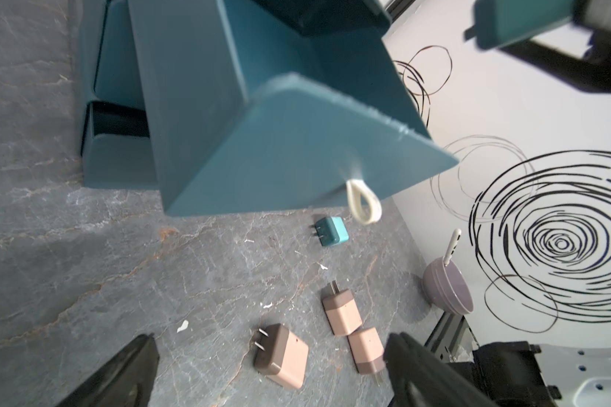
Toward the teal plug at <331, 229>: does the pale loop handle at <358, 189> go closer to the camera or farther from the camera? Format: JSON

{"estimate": "farther"}

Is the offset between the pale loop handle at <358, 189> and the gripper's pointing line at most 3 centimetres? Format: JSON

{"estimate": false}

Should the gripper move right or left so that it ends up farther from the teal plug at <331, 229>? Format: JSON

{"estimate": "left"}

